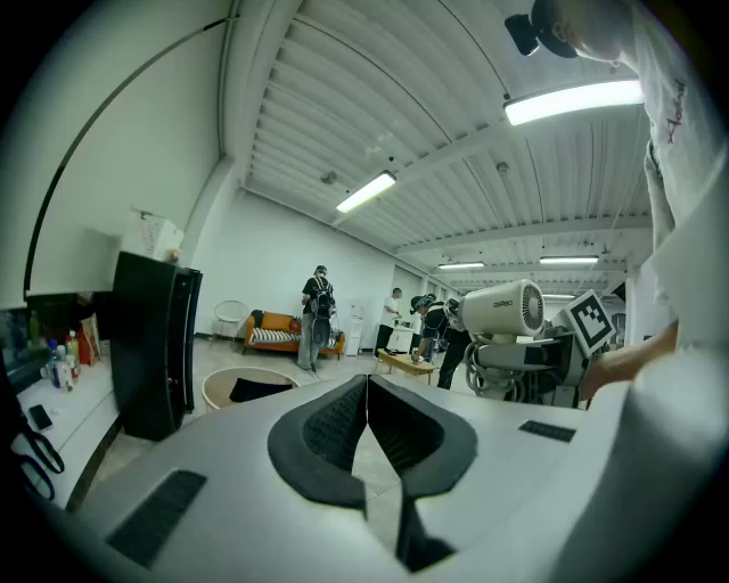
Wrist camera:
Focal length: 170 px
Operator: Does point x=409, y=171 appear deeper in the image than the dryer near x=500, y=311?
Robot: yep
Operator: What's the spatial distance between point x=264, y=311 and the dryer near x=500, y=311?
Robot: Point x=264, y=311 and the dryer near x=500, y=311 are 3.46 m apart.
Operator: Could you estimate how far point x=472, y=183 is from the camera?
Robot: From the viewpoint of this photo, point x=472, y=183 is 1.88 m away.
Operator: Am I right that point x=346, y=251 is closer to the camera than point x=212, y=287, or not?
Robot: nope
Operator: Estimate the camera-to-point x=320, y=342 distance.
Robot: Measured from the camera, point x=320, y=342 is 2.43 m away.
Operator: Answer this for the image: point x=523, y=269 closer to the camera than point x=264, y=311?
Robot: nope
